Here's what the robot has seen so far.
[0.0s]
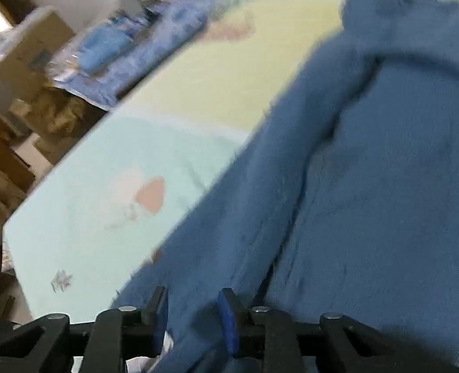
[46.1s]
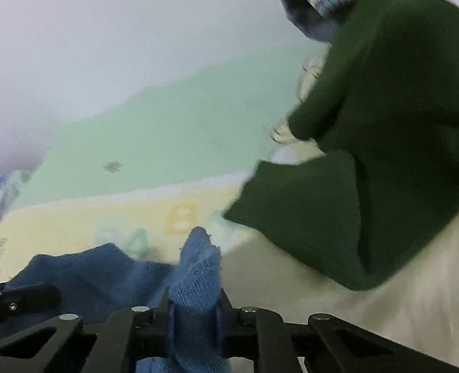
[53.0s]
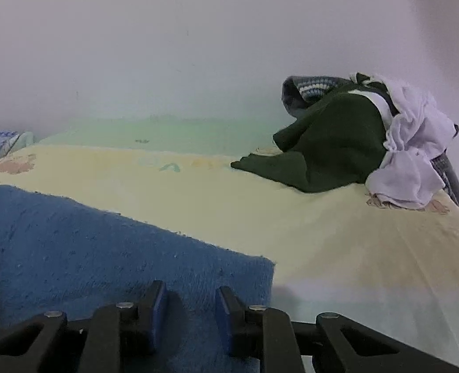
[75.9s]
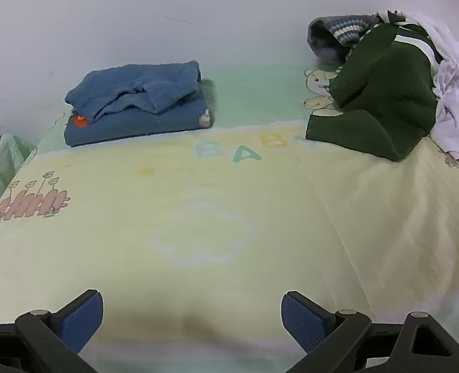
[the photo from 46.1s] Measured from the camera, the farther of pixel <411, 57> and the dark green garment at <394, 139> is the dark green garment at <394, 139>.
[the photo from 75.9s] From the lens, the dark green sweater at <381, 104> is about forty-three centimetres away.
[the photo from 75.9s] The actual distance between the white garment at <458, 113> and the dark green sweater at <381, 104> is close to thirteen centimetres.
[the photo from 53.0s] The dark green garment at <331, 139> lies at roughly forty-seven centimetres from the camera.
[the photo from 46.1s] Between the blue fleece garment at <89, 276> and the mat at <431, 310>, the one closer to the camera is the mat.
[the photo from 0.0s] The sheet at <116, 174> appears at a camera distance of thirty-four centimetres.
